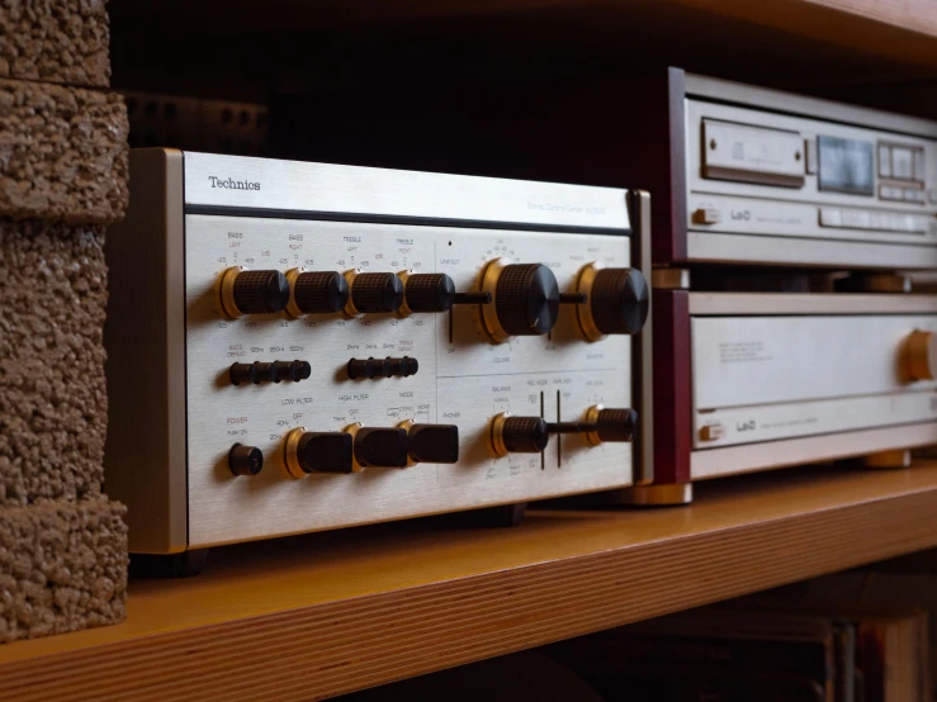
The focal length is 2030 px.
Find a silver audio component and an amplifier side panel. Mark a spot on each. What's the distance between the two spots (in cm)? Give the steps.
Silver audio component: pixel (361, 347), depth: about 96.1 cm
Amplifier side panel: pixel (150, 355), depth: about 88.3 cm
Offset in the image plane: about 8.8 cm
Depth offset = 96.1 - 88.3 = 7.8 cm
Distance = sqrt(offset in the image plane^2 + depth offset^2) = sqrt(8.8^2 + 7.8^2) = 11.8 cm
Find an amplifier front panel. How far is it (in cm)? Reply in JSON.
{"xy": [387, 401], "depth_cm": 97.2}
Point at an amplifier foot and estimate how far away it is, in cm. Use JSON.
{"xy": [169, 564], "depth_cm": 91.8}
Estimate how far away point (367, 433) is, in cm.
94.2
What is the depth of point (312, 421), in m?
0.934
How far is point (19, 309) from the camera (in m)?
0.796
